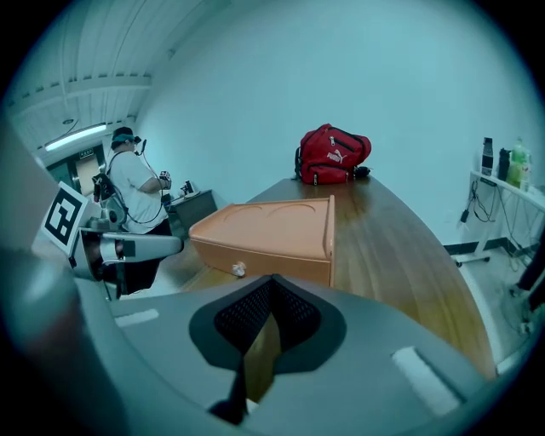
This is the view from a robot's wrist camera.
Question: Could you estimate how far the box at (272, 234) is from the camera?
A: 94 mm B: 163 mm C: 54 mm
Answer: B

Question: So how far away from us is point (220, 145) in this picture?
A: 1055 mm B: 541 mm
Answer: A

Question: So how far away from us is the knob at (240, 270) in this picture?
A: 167 mm B: 83 mm
Answer: A

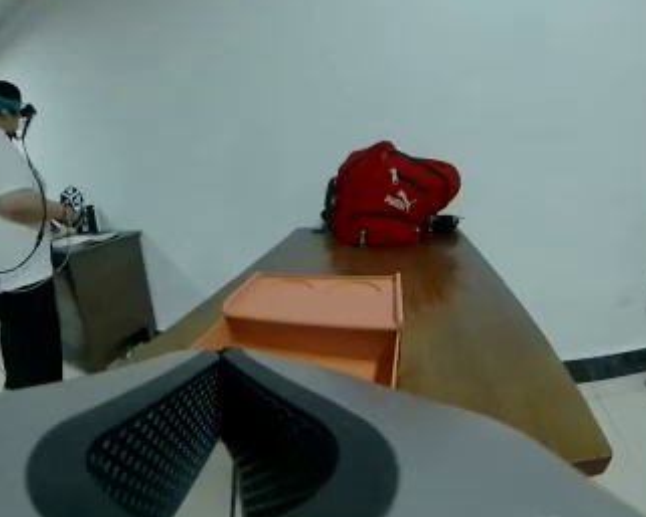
Question: Could you estimate how far the box at (327, 302) is from the camera?
A: 440 mm B: 801 mm
Answer: A

Question: So how far away from us is point (252, 284) in this picture?
A: 501 mm B: 738 mm
Answer: A

Question: So how far away from us is point (395, 27) in this picture?
A: 1853 mm B: 937 mm
Answer: B

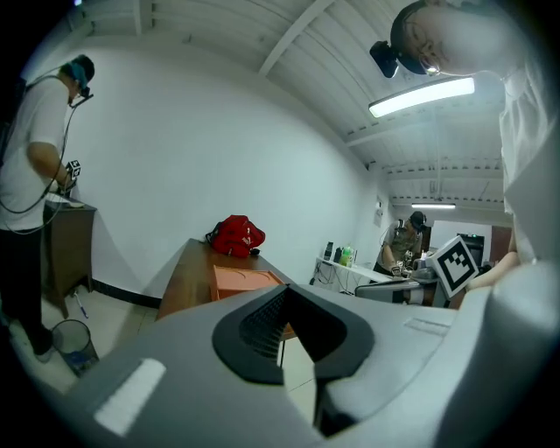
Question: Could you estimate how far point (270, 142) is from the camera?
A: 3118 mm B: 4945 mm C: 1966 mm D: 1240 mm
Answer: D

Question: So how far away from us is point (306, 157) in this picture?
A: 1505 mm B: 410 mm C: 2883 mm D: 786 mm
Answer: A

Question: So how far away from us is the box at (248, 280) in this picture?
A: 1093 mm B: 431 mm C: 687 mm D: 1740 mm
Answer: B

